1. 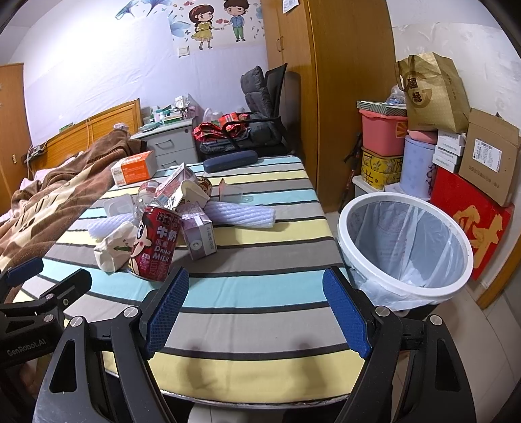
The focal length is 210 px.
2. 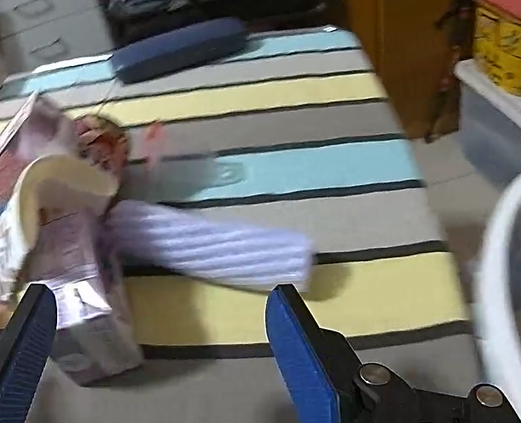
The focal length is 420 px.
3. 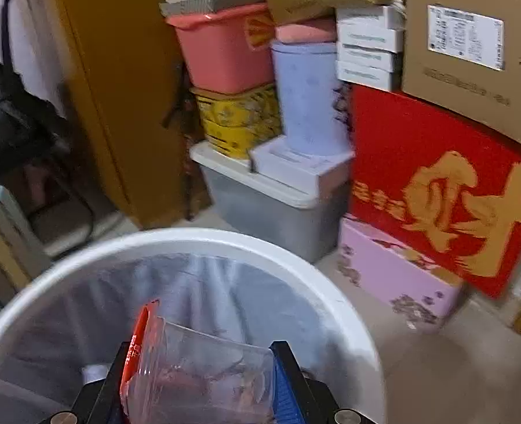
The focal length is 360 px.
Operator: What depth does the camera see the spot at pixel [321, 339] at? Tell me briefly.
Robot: Around 191 millimeters.
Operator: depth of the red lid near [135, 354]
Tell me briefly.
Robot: That's 83 millimeters.
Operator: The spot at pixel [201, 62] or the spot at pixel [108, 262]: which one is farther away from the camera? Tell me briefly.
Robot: The spot at pixel [201, 62], by depth.
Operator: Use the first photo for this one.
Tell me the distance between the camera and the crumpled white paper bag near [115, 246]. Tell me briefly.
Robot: Approximately 252 millimeters.
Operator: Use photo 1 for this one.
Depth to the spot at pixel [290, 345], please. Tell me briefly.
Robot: The depth is 157 millimeters.
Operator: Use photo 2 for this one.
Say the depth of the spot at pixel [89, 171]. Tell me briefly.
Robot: I'd estimate 194 millimeters.
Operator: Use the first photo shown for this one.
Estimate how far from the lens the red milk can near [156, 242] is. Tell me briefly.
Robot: I'd say 203 millimeters.
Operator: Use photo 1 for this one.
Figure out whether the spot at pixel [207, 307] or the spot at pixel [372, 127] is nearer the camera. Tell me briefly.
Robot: That's the spot at pixel [207, 307].
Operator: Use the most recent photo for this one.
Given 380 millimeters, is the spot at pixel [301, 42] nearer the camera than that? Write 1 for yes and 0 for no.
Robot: 0
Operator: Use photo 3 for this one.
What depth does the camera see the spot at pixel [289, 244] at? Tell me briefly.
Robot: Roughly 897 millimeters.
